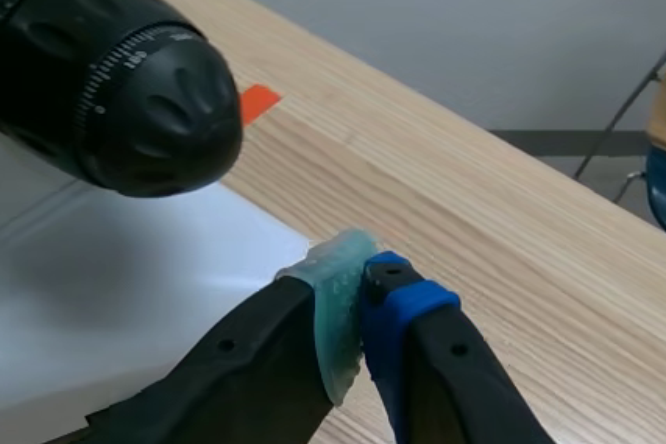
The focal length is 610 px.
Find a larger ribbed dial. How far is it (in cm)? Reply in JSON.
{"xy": [35, 41], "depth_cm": 14.5}
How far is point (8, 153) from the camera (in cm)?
18.0
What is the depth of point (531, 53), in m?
1.20
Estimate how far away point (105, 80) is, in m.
0.14
